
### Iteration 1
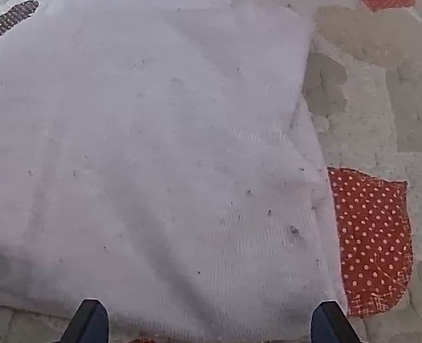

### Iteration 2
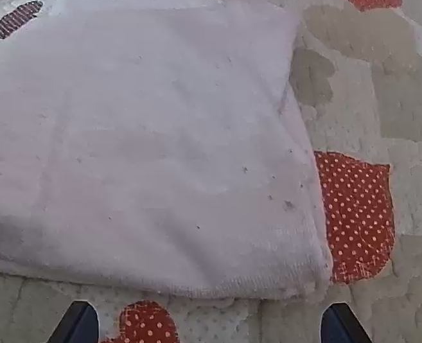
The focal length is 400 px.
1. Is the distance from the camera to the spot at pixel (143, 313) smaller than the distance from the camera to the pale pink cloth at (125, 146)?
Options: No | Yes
Yes
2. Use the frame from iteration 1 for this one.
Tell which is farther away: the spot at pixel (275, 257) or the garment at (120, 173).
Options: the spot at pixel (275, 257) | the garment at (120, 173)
the garment at (120, 173)
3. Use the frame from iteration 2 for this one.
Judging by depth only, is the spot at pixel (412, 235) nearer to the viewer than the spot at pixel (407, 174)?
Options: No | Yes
Yes
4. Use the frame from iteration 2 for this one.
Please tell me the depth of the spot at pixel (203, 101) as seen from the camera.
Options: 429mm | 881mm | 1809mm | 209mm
209mm
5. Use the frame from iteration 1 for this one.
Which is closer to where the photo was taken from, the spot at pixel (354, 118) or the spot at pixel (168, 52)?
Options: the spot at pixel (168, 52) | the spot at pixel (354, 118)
the spot at pixel (168, 52)
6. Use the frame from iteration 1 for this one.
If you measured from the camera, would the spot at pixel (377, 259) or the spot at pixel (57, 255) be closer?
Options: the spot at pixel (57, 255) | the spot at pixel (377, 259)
the spot at pixel (57, 255)
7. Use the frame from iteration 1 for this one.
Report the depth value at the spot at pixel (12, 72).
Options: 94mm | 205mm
205mm
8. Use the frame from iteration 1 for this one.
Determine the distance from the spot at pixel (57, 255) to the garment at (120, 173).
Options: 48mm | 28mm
48mm
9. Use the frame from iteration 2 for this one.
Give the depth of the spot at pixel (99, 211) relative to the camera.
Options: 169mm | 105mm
169mm
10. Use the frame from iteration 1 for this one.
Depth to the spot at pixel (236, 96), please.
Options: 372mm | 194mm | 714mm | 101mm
194mm
